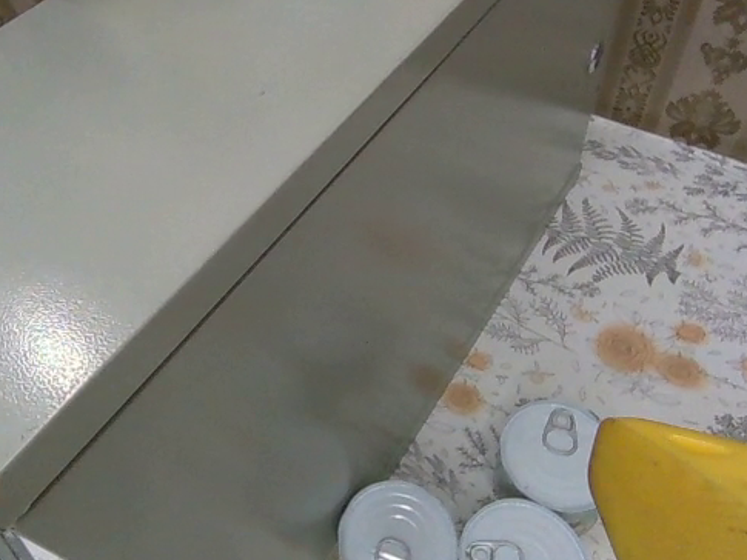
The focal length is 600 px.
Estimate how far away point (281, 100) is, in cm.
22.5
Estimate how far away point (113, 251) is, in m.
0.187
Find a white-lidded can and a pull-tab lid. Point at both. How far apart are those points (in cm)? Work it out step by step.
White-lidded can: pixel (549, 436), depth: about 40.5 cm
Pull-tab lid: pixel (398, 540), depth: about 37.8 cm
Difference in the image plane: about 12.2 cm
Depth difference = 40.5 - 37.8 = 2.7 cm
Distance = sqrt(difference in the image plane^2 + depth difference^2) = sqrt(12.2^2 + 2.7^2) = 12.5 cm
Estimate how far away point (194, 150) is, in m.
0.215
